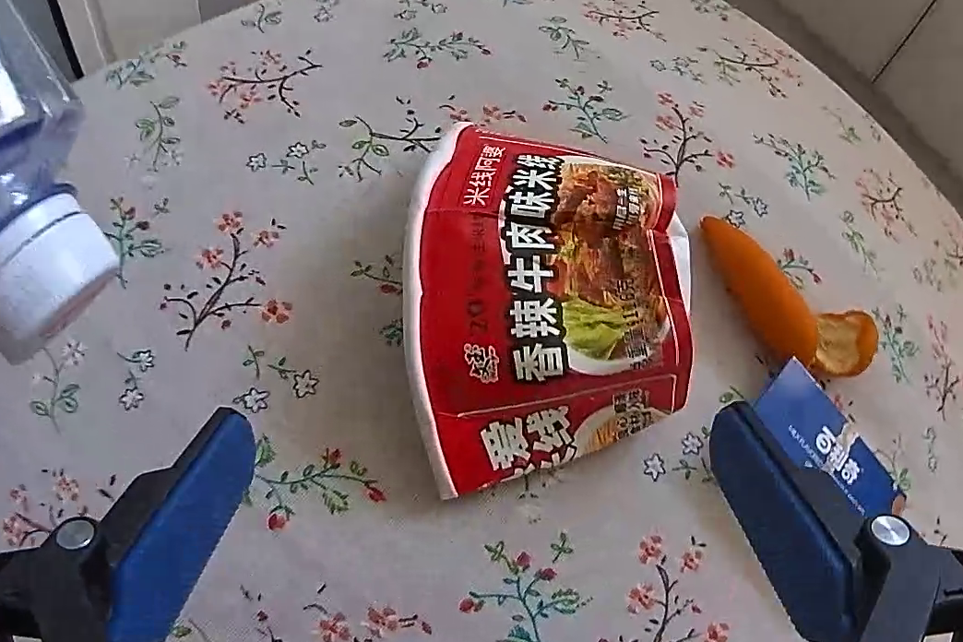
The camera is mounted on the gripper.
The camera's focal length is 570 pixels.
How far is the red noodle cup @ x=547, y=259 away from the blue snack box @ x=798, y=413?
Approx. 0.121 m.
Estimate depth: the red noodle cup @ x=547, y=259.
Approx. 0.170 m.
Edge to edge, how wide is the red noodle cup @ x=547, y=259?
Approx. 0.085 m.
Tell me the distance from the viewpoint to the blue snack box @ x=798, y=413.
Approx. 0.191 m.
